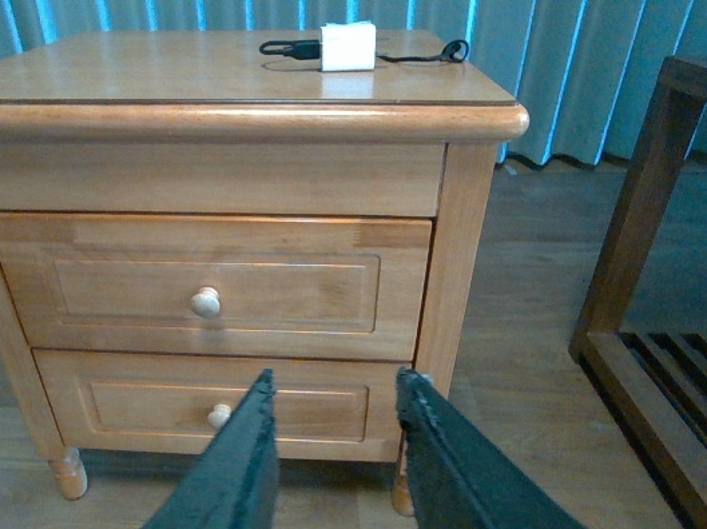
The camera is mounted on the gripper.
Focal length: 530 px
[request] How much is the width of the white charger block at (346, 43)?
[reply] About 1.8 in.
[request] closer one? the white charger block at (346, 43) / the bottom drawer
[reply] The white charger block.
